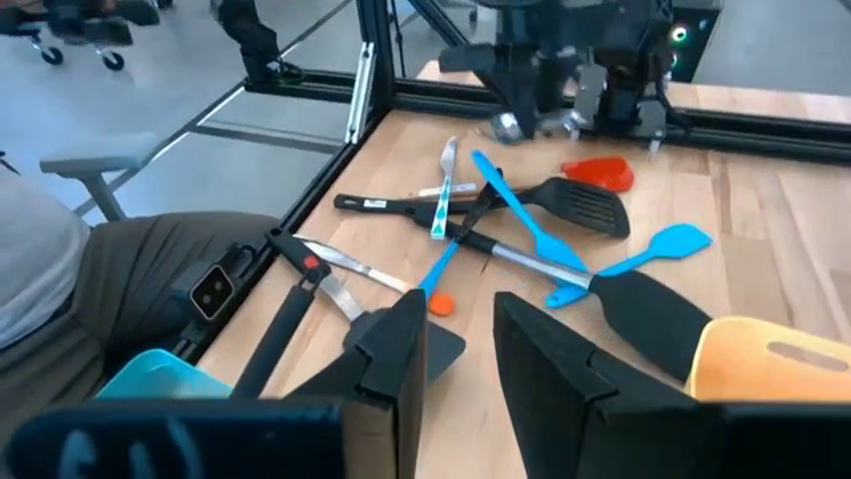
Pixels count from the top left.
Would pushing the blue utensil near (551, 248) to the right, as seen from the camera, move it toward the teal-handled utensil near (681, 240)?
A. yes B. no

A

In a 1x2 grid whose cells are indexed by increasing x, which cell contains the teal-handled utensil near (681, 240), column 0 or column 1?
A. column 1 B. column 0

A

